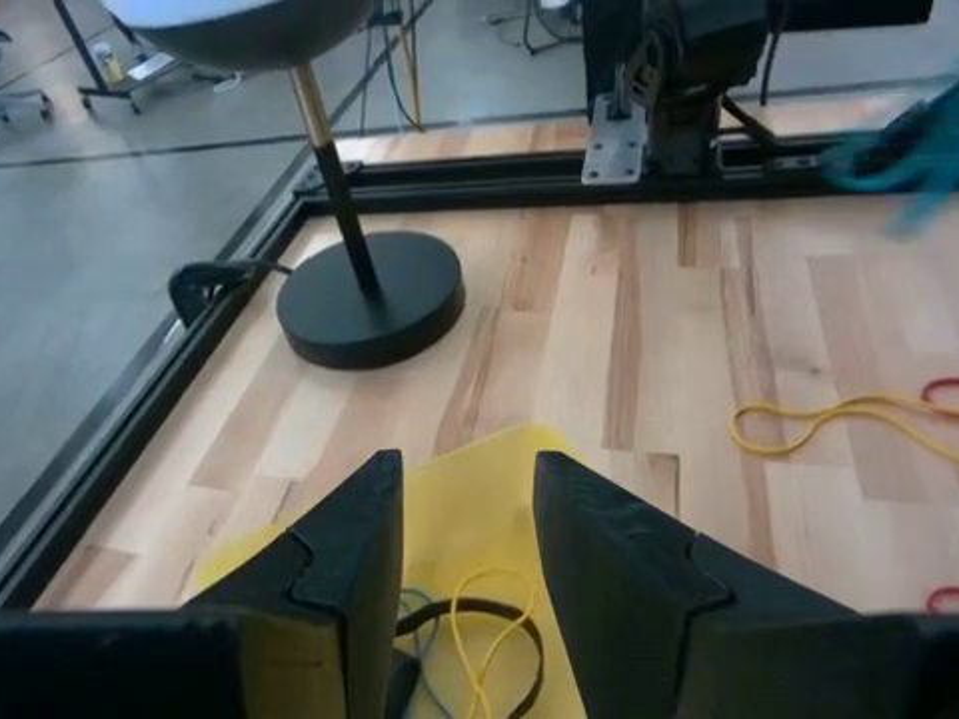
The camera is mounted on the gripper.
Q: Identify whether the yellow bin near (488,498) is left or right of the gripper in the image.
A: right
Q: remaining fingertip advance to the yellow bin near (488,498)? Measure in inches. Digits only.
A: 8.2
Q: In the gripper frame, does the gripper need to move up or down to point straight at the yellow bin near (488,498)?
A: down
